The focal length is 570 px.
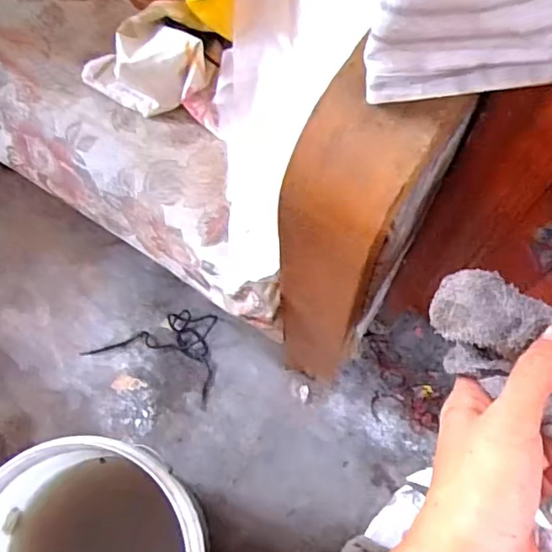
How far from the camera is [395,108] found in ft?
1.163

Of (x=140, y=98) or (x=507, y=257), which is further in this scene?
(x=140, y=98)

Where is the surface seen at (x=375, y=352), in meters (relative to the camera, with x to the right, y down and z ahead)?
(0.150, 0.118, 0.854)

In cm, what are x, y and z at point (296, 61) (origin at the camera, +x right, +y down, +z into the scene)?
(2.1, -22.5, 62.0)

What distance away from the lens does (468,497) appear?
247mm

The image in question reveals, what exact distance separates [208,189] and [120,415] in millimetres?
408

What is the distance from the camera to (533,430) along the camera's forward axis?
25.7 centimetres

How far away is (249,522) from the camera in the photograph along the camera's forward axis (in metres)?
0.769

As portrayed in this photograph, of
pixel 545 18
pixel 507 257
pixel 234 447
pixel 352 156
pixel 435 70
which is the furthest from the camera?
pixel 234 447

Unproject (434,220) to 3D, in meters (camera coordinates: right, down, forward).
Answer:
(0.154, -0.053, 0.562)

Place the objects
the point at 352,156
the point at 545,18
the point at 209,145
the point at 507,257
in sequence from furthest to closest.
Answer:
the point at 209,145 > the point at 507,257 > the point at 352,156 > the point at 545,18

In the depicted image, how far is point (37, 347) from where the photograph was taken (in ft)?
2.795

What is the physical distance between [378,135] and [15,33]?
1.742 ft

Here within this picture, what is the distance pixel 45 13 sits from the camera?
699mm

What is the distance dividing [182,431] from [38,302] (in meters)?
0.312

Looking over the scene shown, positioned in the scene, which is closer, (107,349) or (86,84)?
(86,84)

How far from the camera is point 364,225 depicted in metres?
0.370

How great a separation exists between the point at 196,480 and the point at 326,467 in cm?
18.9

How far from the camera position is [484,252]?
0.542 metres

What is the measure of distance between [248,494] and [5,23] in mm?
671

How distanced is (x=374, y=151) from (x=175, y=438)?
1.941 ft

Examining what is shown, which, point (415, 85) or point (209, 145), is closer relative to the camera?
point (415, 85)

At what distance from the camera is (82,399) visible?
842 mm
